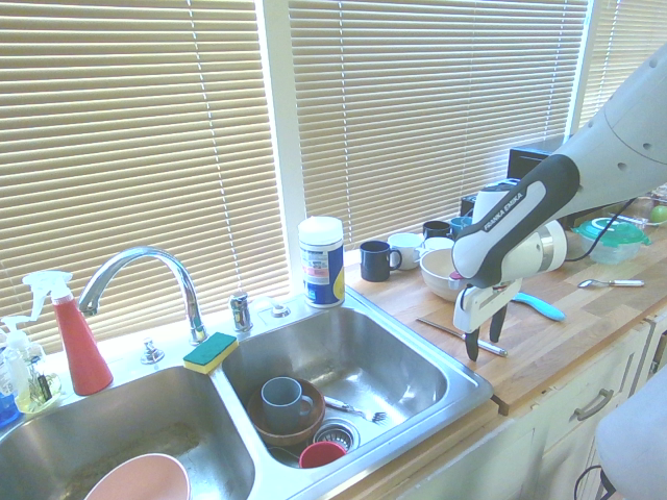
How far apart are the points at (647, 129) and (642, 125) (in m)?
0.006
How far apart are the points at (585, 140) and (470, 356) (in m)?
0.490
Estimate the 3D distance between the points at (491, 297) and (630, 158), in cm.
39.1
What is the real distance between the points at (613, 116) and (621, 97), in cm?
1.9
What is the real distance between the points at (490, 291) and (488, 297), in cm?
1.5
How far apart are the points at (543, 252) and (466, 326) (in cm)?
19.5
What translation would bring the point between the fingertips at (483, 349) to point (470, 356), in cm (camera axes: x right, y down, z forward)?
-3.6, 0.7, -3.1
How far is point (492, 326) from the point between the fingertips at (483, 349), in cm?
5.3
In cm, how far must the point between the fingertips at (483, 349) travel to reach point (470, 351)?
5.6
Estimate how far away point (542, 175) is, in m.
0.494
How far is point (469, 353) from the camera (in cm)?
81.9
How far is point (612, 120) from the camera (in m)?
0.437
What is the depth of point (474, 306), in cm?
73.1
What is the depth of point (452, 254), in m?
0.657
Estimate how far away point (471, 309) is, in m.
0.728
